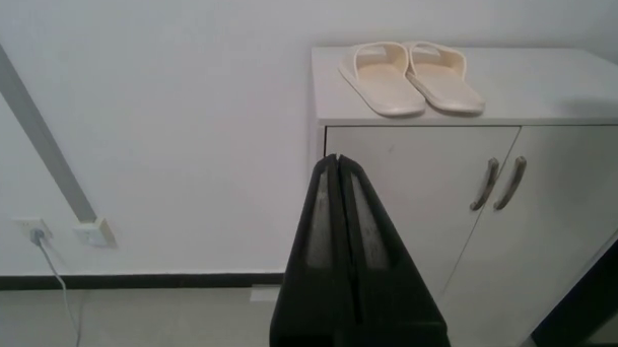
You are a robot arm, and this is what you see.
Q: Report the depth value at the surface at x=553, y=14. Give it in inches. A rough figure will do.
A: 21 in
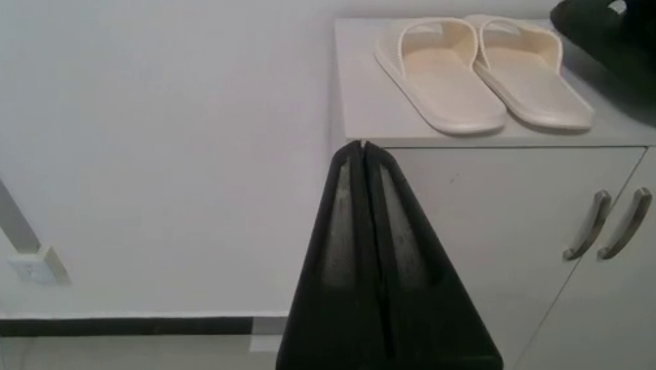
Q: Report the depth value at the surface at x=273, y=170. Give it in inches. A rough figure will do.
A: 24 in
